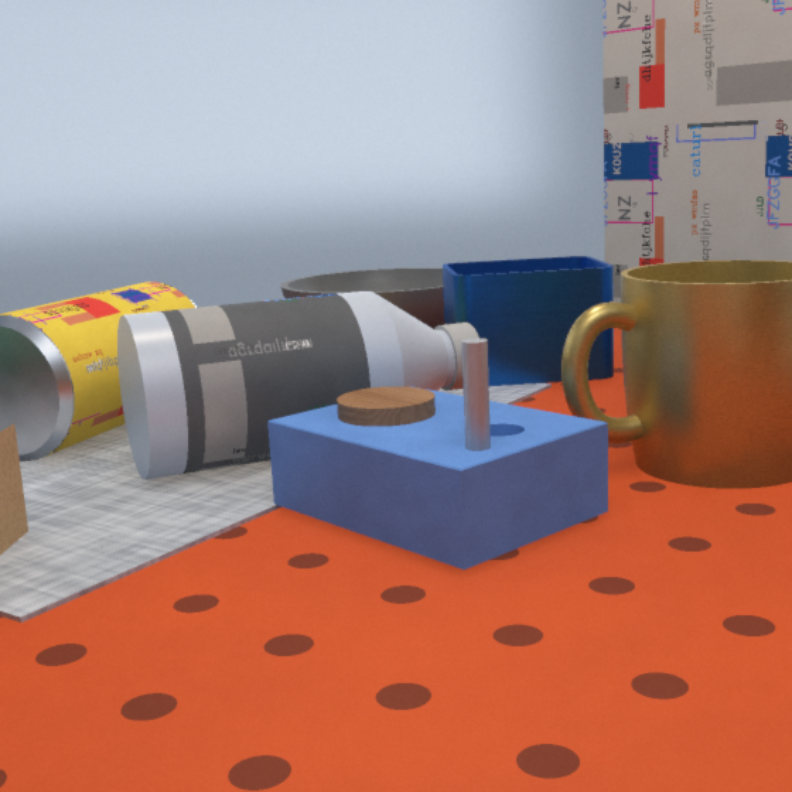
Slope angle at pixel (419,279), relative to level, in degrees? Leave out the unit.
69
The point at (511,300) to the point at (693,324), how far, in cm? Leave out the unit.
19.7
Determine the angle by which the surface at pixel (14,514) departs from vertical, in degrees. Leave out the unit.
0
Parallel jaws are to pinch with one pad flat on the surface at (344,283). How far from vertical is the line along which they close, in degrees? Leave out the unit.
68
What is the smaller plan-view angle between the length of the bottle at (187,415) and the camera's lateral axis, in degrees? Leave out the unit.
23
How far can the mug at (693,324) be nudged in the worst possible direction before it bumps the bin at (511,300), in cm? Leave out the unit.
12.2
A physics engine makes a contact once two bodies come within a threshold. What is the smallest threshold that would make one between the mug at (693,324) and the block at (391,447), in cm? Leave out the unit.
2.0
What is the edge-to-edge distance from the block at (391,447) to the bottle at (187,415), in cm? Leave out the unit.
0.6
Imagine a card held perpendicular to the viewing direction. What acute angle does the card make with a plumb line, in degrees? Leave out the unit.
13
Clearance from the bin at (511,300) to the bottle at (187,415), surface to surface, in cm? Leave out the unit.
7.2
